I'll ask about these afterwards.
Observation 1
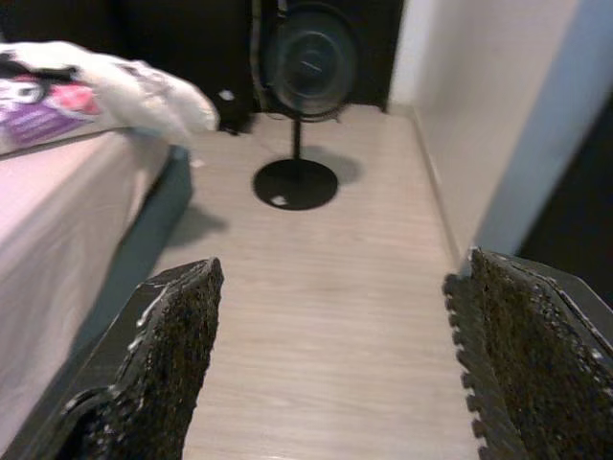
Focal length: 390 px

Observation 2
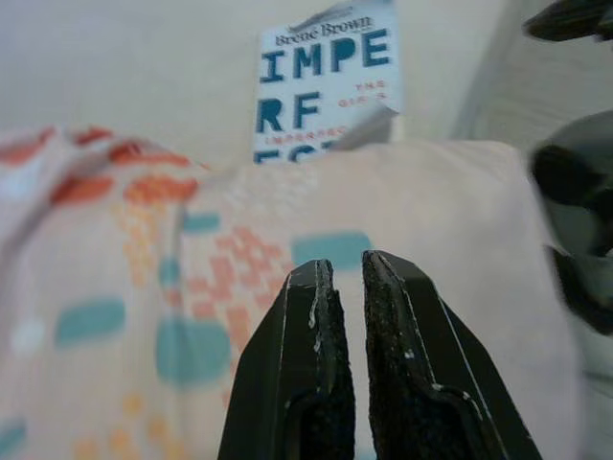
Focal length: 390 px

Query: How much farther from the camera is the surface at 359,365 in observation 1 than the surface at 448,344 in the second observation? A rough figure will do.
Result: 84 centimeters
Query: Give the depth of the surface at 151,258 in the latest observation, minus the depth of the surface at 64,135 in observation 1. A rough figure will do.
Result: -60 centimeters
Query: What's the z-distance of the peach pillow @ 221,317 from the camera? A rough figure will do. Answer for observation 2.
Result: about 16 centimeters
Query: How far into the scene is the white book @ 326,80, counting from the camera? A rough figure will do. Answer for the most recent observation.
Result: about 36 centimeters
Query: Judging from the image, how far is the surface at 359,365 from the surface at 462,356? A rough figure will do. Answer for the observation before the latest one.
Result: about 25 centimeters
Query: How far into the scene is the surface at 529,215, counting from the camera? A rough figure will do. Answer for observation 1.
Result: about 95 centimeters
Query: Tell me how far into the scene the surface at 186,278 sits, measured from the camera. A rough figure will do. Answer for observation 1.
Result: about 9 centimeters
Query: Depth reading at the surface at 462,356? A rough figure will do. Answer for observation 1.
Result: about 92 centimeters
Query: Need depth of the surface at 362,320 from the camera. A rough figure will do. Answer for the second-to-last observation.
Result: about 100 centimeters
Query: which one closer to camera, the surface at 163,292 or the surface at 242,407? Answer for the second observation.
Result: the surface at 242,407
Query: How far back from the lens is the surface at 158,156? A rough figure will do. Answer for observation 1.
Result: about 102 centimeters
